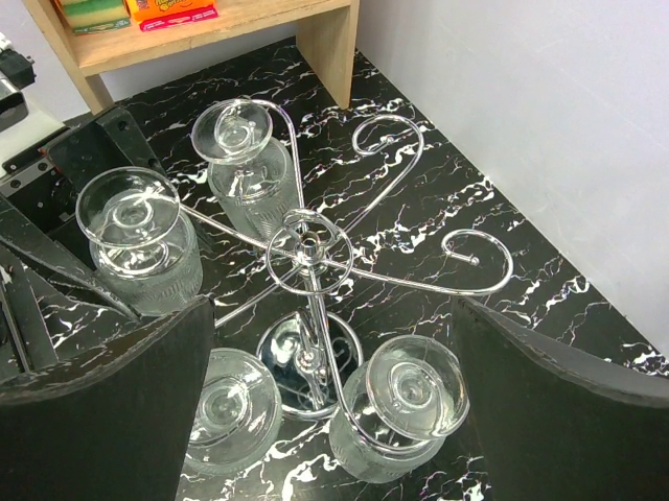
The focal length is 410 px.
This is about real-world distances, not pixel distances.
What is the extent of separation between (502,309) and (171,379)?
573mm

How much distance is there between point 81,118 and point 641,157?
87.7cm

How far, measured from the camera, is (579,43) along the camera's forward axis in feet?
1.54

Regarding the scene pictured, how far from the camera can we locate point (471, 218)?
2.208ft

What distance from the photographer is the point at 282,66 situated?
81.6cm

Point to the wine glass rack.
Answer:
(305, 252)

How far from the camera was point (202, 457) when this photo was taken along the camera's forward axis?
0.639 ft

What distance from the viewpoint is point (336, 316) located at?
572 mm

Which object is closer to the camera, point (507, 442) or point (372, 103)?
point (507, 442)

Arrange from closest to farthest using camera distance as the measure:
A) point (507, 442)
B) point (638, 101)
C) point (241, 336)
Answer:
1. point (507, 442)
2. point (638, 101)
3. point (241, 336)

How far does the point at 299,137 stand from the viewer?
0.73 metres

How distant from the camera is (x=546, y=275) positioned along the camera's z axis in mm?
633

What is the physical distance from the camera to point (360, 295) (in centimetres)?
60.0

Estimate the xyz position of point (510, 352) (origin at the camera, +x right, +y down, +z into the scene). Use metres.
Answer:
(0.042, 0.024, 0.099)

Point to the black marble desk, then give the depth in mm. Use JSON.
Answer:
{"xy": [502, 271], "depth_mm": 632}

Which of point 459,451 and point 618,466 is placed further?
point 459,451

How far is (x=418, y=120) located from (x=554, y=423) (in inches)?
29.67

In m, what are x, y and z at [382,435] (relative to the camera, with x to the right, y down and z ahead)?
(0.023, 0.095, 0.214)

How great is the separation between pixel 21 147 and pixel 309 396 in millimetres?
399
